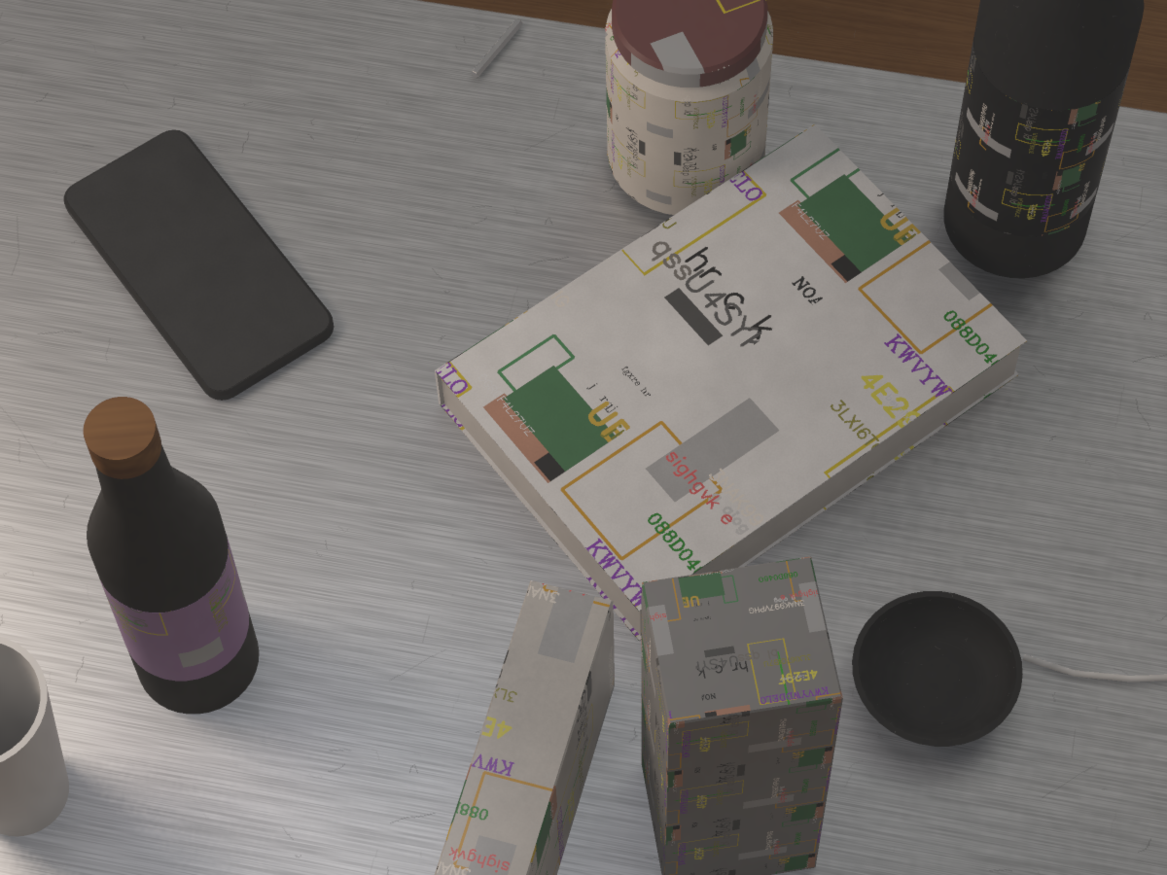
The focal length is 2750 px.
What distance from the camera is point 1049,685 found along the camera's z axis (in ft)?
4.350

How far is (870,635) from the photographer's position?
4.341 ft

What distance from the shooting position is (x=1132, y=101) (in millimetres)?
2370

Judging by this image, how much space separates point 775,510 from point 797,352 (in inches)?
3.56

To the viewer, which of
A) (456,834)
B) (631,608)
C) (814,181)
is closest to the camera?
(456,834)

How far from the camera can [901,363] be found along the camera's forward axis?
1.374 metres

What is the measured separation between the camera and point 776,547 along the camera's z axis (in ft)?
4.476

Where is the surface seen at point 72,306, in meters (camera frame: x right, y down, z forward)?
(-0.268, -0.068, 1.439)

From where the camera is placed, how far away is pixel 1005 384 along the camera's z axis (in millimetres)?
1406

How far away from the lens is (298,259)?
1.451 metres

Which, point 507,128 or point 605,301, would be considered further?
point 507,128

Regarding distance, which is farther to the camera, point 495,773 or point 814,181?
point 814,181

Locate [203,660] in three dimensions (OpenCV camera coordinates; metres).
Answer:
(-0.177, 0.104, 1.278)

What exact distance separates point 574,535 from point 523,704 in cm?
13.3

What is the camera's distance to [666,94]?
136.3 centimetres

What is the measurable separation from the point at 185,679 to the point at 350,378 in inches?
7.96

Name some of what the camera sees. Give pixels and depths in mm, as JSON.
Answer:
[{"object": "jar", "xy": [686, 95], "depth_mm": 1362}, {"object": "bowl", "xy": [937, 668], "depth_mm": 1327}]

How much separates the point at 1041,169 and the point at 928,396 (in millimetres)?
124
